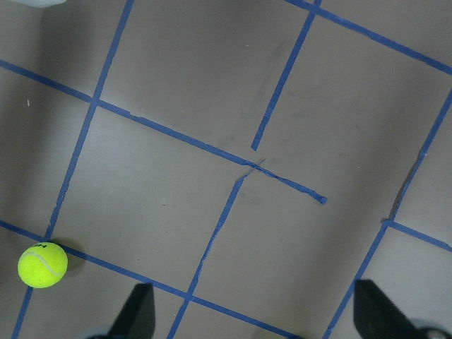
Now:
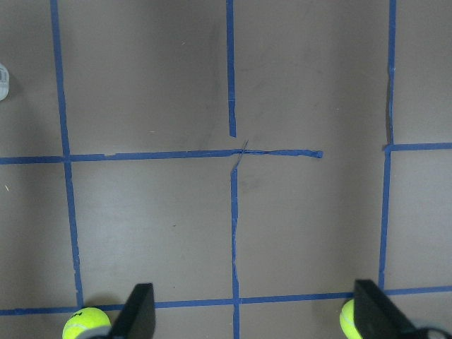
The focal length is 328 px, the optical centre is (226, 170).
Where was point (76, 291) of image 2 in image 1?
[49, 223]
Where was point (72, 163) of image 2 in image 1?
[97, 107]
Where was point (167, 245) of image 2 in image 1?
[149, 219]
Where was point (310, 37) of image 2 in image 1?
[363, 92]
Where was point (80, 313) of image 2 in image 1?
[44, 246]
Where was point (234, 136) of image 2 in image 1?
[255, 150]
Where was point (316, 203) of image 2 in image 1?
[300, 242]
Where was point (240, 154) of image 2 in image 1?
[252, 168]
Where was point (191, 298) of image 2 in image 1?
[149, 276]
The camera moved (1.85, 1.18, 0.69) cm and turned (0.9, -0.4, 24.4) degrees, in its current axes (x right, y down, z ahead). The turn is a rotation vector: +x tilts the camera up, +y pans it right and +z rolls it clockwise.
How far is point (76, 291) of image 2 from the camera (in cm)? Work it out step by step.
Match in image 1: (49, 223)
Lens distortion: small
Without the rotation = (49, 223) rotated by (-0.9, 0.4, -24.4) degrees = (90, 296)
Disparity in x = 90 - 76 = 14 px
Pixels from centre = 90 - 226 = -136 px
Depth = (focal length · move right - pixels from centre · move ahead) / disparity = (328 · 1.85 - (-136) · 0.69) / 14 = (606.8 - (-93.84)) / 14 = 700.64 / 14 = 50.0 cm
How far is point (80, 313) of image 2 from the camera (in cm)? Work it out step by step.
Match in image 1: (44, 246)
Lens distortion: small
Without the rotation = (44, 246) rotated by (-0.9, 0.4, -24.4) degrees = (95, 319)
Disparity in x = 95 - 80 = 15 px
Pixels from centre = 95 - 226 = -131 px
Depth = (focal length · move right - pixels from centre · move ahead) / disparity = (328 · 1.85 - (-131) · 0.69) / 15 = (606.8 - (-90.39)) / 15 = 697.19 / 15 = 46.5 cm
